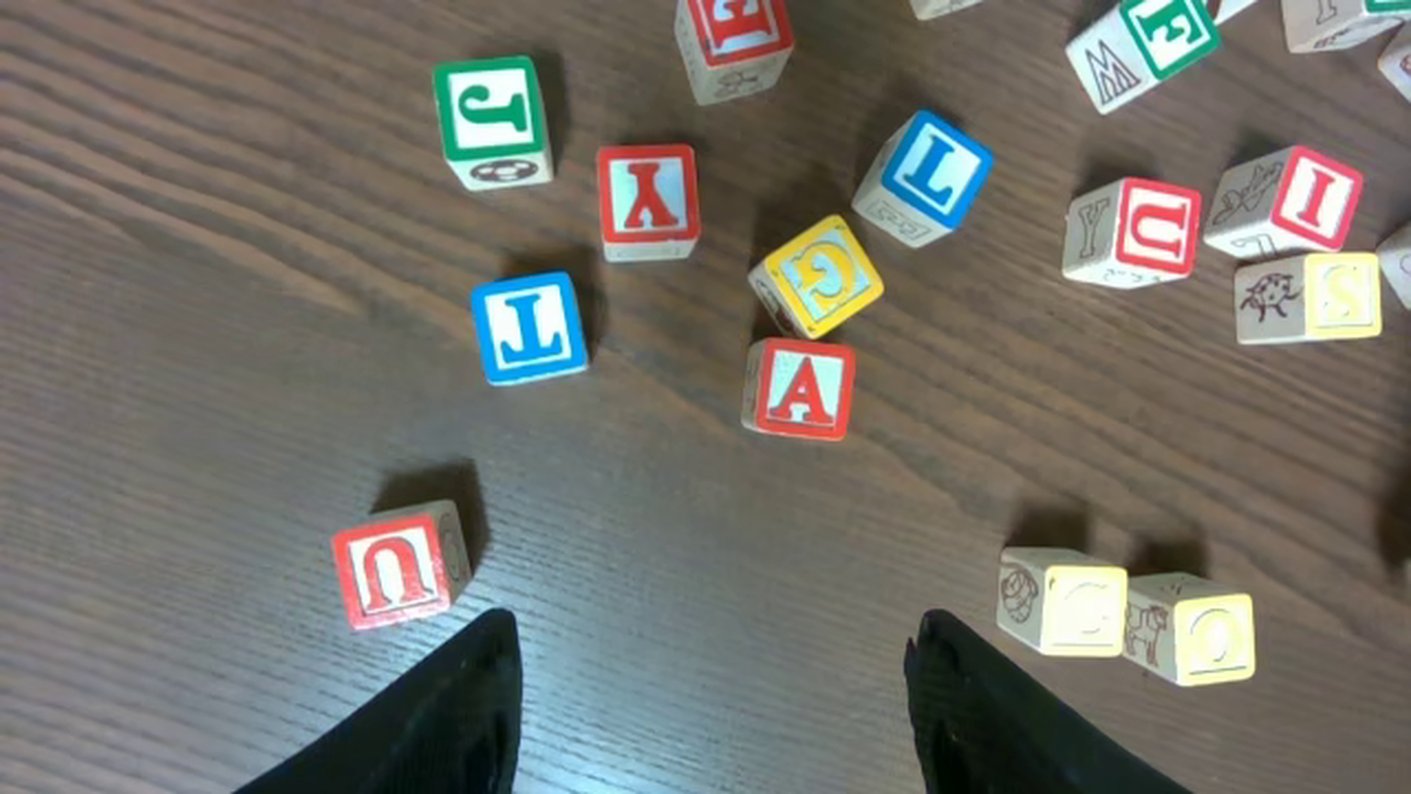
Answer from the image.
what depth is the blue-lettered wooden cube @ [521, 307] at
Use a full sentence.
From the lens, the blue-lettered wooden cube @ [521, 307] is about 8.5 inches away.

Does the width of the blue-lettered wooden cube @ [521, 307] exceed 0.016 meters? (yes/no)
Yes

